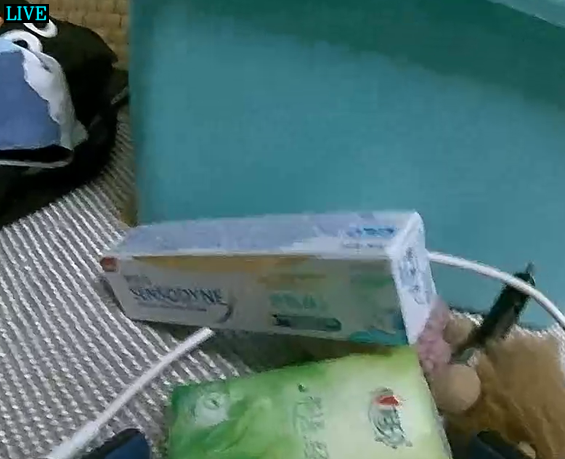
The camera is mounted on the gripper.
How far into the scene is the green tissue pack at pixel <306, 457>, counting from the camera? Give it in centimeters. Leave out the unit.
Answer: 12.5
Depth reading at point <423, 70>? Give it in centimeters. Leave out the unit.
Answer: 16.9
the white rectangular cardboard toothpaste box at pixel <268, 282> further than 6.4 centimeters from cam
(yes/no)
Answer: Yes
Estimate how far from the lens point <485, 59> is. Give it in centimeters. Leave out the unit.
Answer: 16.3
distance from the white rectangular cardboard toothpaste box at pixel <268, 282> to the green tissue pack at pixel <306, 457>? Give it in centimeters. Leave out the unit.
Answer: 5.3
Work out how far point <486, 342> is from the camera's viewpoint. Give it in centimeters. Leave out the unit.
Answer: 16.4
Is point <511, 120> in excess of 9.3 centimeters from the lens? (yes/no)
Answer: Yes
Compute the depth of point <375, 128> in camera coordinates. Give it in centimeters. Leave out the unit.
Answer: 18.7
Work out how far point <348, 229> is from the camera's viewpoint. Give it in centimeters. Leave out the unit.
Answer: 15.2
